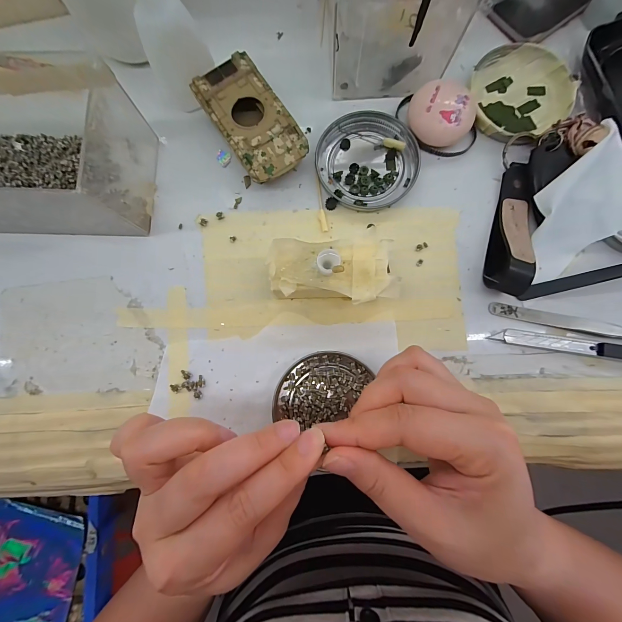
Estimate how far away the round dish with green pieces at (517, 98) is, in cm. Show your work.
Edge pixels: (469, 88), (578, 88)
True size ≈ 8.7 cm
Apparent size = 578 - 469 = 109 px
Focal length ≈ 290 px
Depth = focal length × true size / apparent size = 290 × 8.7 / 109 = 23.1 cm
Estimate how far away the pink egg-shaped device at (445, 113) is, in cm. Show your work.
Edge pixels: (407, 112), (476, 112)
True size ≈ 5.3 cm
Apparent size = 476 - 407 = 69 px
Depth = focal length × true size / apparent size = 290 × 5.3 / 69 = 22.3 cm
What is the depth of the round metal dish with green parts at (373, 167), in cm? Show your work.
Edge pixels: (314, 161), (420, 161)
True size ≈ 8.4 cm
Apparent size = 420 - 314 = 106 px
Depth = focal length × true size / apparent size = 290 × 8.4 / 106 = 23.0 cm
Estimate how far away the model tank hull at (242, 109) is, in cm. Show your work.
Edge pixels: (215, 67), (287, 172)
True size ≈ 10.0 cm
Apparent size = √((287 - 215)² + (172 - 67)²) = 127 px
Depth = focal length × true size / apparent size = 290 × 10.0 / 127 = 22.8 cm
